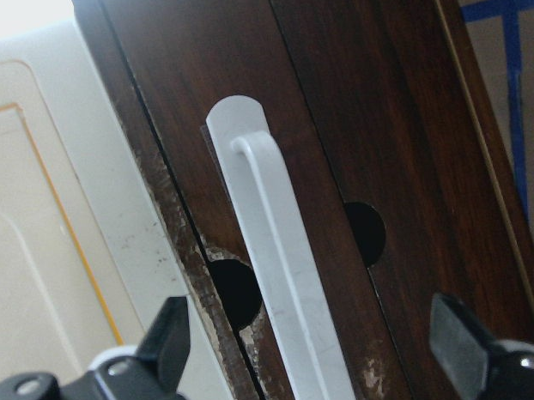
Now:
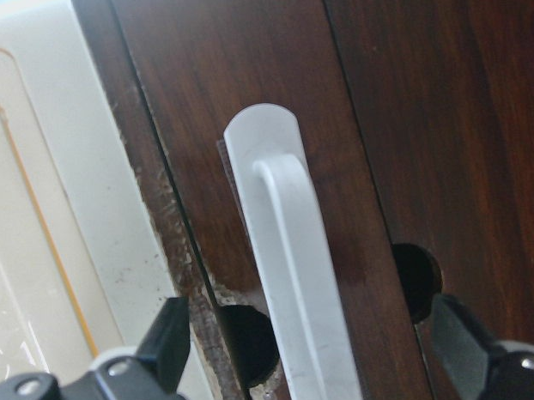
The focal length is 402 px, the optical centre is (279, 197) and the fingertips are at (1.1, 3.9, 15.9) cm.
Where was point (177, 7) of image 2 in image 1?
[162, 23]
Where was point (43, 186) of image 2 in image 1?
[57, 170]
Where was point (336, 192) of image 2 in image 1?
[297, 163]
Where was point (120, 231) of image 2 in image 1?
[124, 205]
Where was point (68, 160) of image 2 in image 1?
[78, 147]
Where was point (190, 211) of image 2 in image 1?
[181, 183]
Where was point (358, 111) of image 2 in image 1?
[308, 99]
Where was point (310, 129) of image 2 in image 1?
[273, 114]
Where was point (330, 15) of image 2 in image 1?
[282, 27]
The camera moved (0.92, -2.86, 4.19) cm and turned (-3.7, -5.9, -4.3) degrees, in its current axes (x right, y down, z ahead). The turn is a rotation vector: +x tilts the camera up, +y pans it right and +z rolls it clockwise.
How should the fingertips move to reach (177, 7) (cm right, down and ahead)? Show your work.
In image 1: (162, 23)
Lens distortion: small
Without the rotation = (162, 23) rotated by (3.7, 5.9, 4.3) degrees = (217, -11)
Parallax in x = 217 − 177 = 40 px
Pixels from centre = 217 − 279 = -62 px
Depth = (focal length × move right − pixels from centre × move ahead) ÷ parallax = (402 × 0.92 − (-62) × 4.19) ÷ 40 = (369.84 − (-259.78)) ÷ 40 = 629.62 ÷ 40 = 15.7 cm
Right of the camera = (x − centre x) × depth ÷ focal length = (177 − 279) × 15.7 ÷ 402 = -4.0 cm
Down from the camera = (y − centre y) × depth ÷ focal length = (7 − 197) × 15.7 ÷ 402 = -7.4 cm
Offset = (right, down, depth) − fingertips = (-4.0, -7.4, 15.7) − (1.1, 3.9, 15.9) = (-5.1, -11.3, -0.2) cm
Would closing now pinch that exact spot? no
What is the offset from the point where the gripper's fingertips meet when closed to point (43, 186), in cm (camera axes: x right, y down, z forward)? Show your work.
In image 1: (57, 170)
Lens distortion: small
Without the rotation = (57, 170) rotated by (3.7, 5.9, 4.3) degrees = (110, 131)
Parallax in x = 110 − 43 = 67 px
Pixels from centre = 110 − 279 = -169 px
Depth = (focal length × move right − pixels from centre × move ahead) ÷ parallax = (402 × 0.92 − (-169) × 4.19) ÷ 67 = (369.84 − (-708.11)) ÷ 67 = 1077.95 ÷ 67 = 16.1 cm
Right of the camera = (x − centre x) × depth ÷ focal length = (43 − 279) × 16.1 ÷ 402 = -9.5 cm
Down from the camera = (y − centre y) × depth ÷ focal length = (186 − 197) × 16.1 ÷ 402 = -0.4 cm
Offset = (right, down, depth) − fingertips = (-9.5, -0.4, 16.1) − (1.1, 3.9, 15.9) = (-10.6, -4.3, 0.2) cm
Would closing now pinch that exact spot? no
